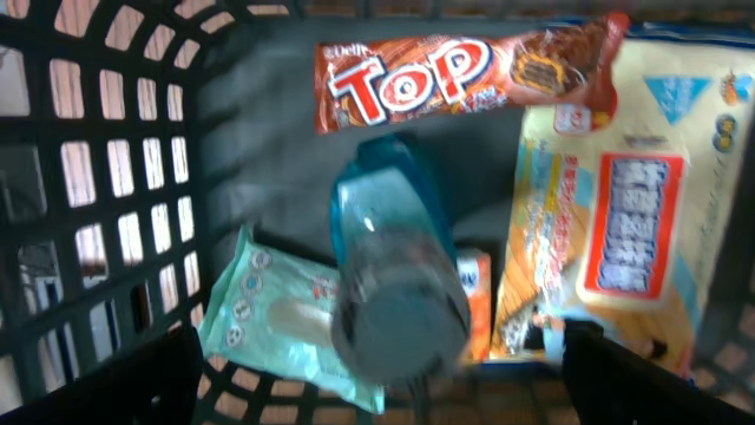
Q: How far is the red foil wrapper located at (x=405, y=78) in front of your fingers, counting only the direction they point? [mm] Return JSON.
A: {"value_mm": 163}
Q: Could you tell me the side and height adjustment to line the gripper up with the red foil wrapper? [mm] Return JSON. Count right and down as positive.
A: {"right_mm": 15, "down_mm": -45}
